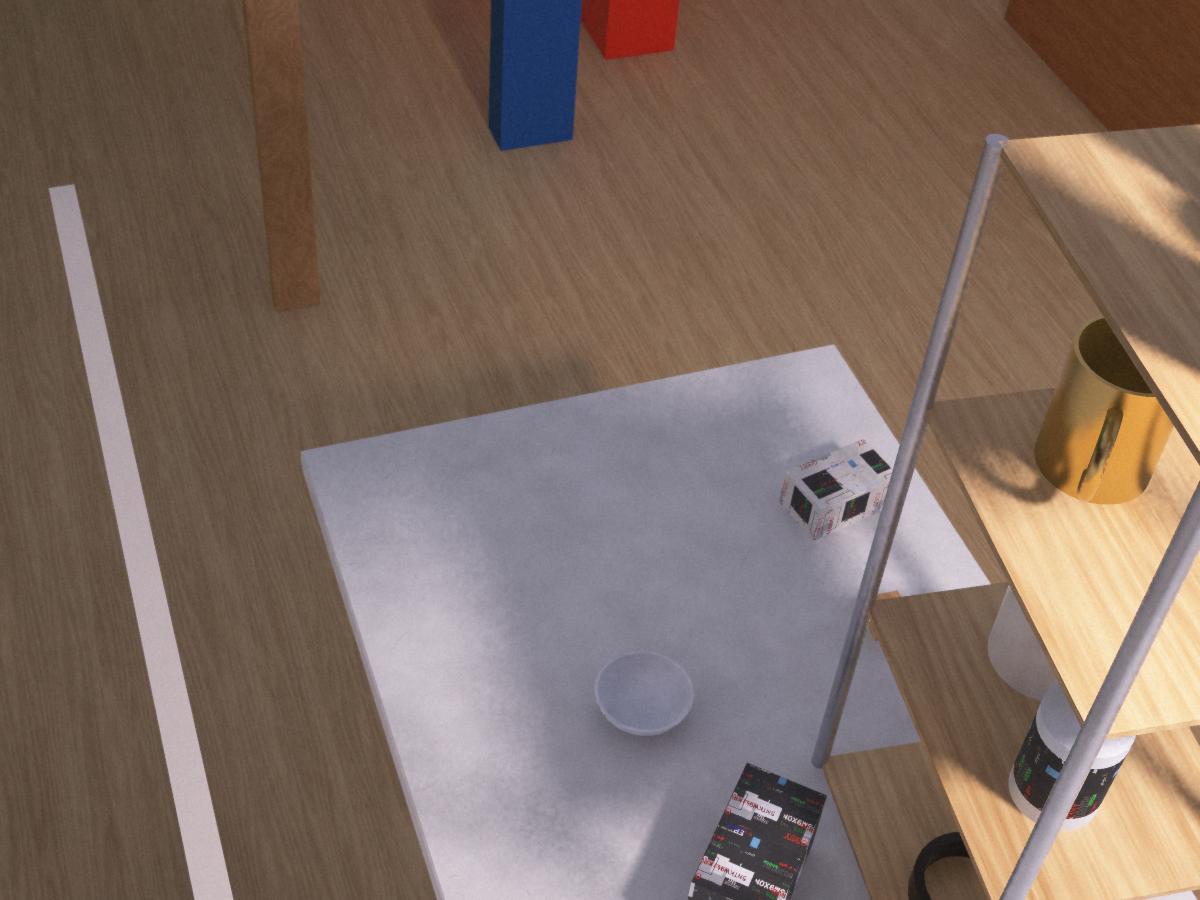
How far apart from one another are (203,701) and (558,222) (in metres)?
1.125

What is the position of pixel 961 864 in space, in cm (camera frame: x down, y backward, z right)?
(33.6, -133.7, 29.3)

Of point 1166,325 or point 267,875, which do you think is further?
point 267,875

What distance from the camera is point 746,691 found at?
1.450 meters

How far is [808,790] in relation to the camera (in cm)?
129.2

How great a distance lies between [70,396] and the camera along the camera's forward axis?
2.505m

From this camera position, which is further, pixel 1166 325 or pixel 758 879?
pixel 758 879

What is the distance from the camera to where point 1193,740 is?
117.9 centimetres

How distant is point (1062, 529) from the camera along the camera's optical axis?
102.6 centimetres

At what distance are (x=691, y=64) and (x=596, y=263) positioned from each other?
2.152 ft

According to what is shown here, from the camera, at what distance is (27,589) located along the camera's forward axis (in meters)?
2.244

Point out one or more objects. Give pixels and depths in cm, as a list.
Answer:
- mug [1101,422]: 99.9 cm
- bowl [643,692]: 143.7 cm

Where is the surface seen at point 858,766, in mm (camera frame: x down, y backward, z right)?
(268, -1396, 219)

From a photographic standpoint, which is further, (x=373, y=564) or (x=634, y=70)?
(x=634, y=70)

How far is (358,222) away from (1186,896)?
1.905 meters

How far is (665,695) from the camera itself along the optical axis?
143.4 cm

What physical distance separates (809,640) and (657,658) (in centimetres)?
15.1

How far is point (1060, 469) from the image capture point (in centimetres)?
104.1
